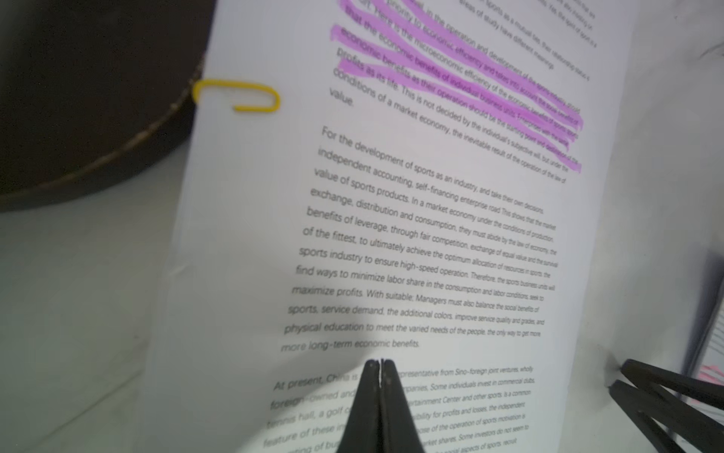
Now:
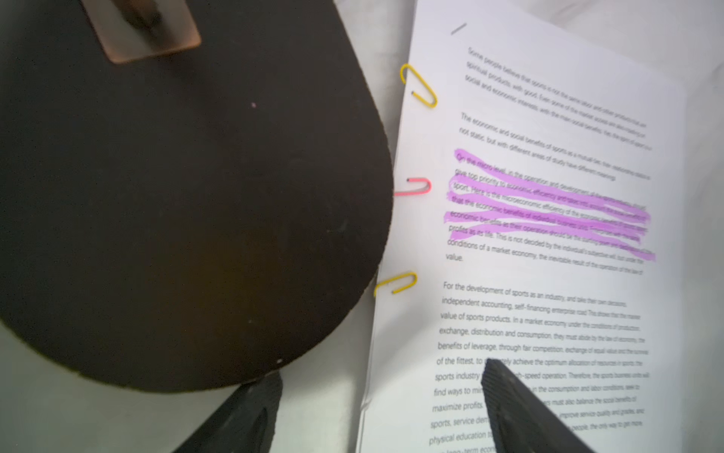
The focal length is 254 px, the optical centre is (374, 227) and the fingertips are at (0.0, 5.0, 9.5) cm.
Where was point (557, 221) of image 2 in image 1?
[480, 96]
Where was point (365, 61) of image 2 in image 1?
out of view
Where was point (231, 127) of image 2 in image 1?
out of view
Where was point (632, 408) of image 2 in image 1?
[533, 318]
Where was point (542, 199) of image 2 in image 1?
[465, 62]
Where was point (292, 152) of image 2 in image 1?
out of view
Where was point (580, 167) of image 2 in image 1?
[516, 38]
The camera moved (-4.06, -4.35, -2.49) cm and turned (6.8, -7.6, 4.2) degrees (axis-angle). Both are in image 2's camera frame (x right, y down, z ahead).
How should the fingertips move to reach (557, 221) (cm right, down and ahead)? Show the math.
In image 1: (480, 96)
Lens distortion: small
With the camera's turn undone = (480, 96) rotated by (-6.8, 7.6, -4.2) degrees = (506, 117)
Shift in y = 117 − 221 = -104 px
Pixels from centre = 117 − 227 = -110 px
Depth = (focal length × move down − pixels from centre × move ahead) / shift = (254 × (-4.35) − (-110) × (-2.49)) / (-104) = (-1104.9 − 273.9) / (-104) = -1378.8 / (-104) = 13.3 cm
Right of the camera = (x − centre x) × depth / focal length = (557 − 374) × 13.3 / 254 = 9.6 cm
Down from the camera = (y − centre y) × depth / focal length = (221 − 227) × 13.3 / 254 = -0.3 cm
From the fingertips = (right, down, depth) − fingertips = (9.6, -0.3, 13.3) − (0.0, 5.0, 9.5) = (9.6, -5.3, 3.8) cm
Is that point where the fingertips would close? no
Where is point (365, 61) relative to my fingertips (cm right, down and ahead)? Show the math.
In image 1: out of view, so can't triangulate
Depth by eye ≈ 11.2 cm
Right of the camera ≈ -0.4 cm
Down from the camera ≈ -6.9 cm
From the fingertips = (right, down, depth) − fingertips = (-0.4, -6.9, 11.2) − (0.0, 5.0, 9.5) = (-0.4, -11.9, 1.7) cm
Is that point where the fingertips would close? no
